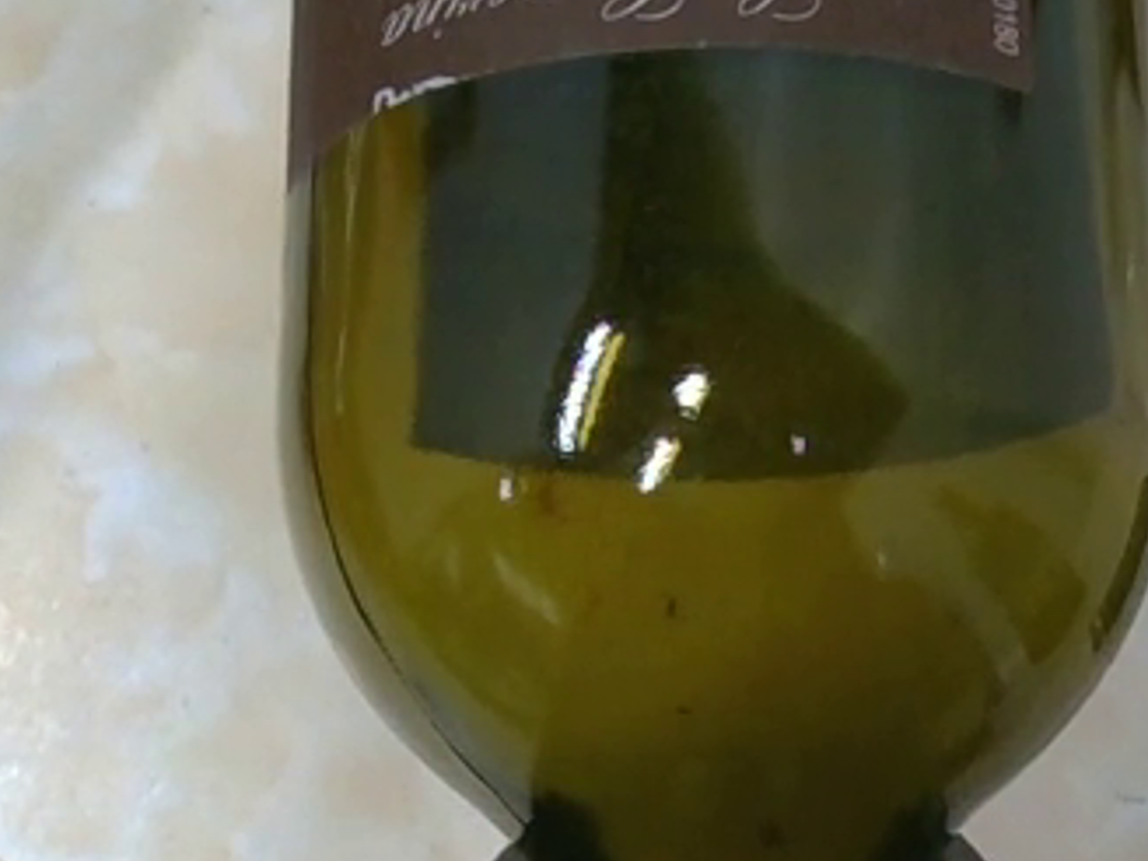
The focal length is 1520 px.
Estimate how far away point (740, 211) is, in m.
0.10
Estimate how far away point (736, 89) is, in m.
0.10
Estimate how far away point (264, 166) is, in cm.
22.1
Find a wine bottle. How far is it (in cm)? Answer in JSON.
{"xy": [736, 442], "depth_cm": 10.1}
